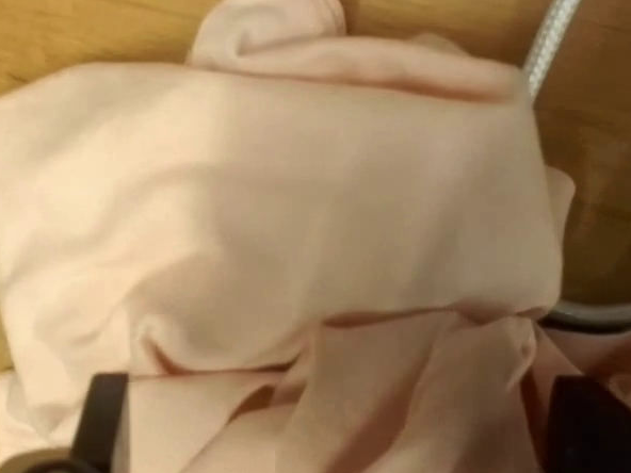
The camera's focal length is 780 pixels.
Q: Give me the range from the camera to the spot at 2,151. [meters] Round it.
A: 0.21 meters
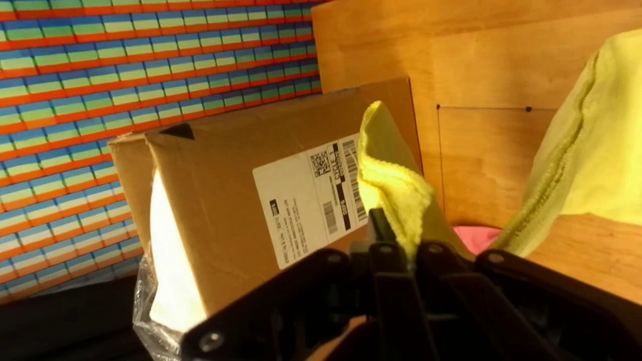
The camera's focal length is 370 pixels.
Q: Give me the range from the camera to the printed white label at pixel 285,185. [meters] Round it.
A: 0.35 meters
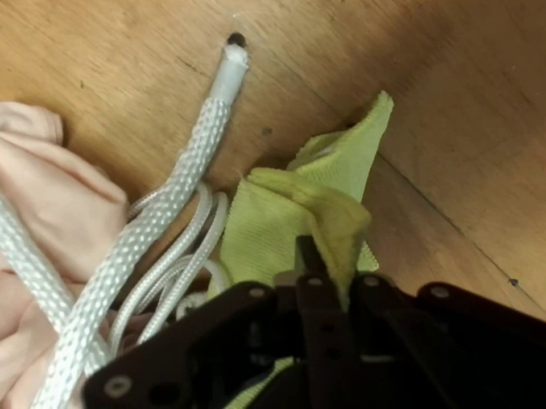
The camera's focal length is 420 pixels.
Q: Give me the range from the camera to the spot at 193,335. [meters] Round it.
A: 0.10 meters
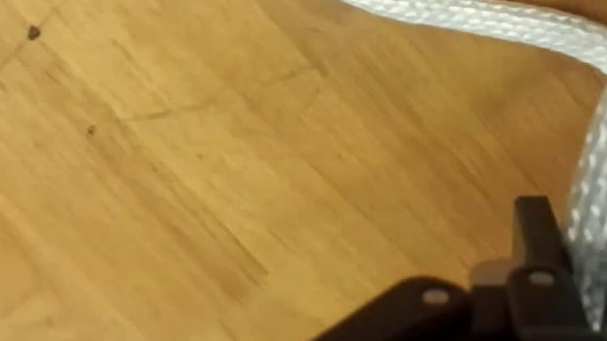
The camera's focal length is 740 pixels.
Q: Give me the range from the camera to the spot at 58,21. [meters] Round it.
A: 0.30 meters
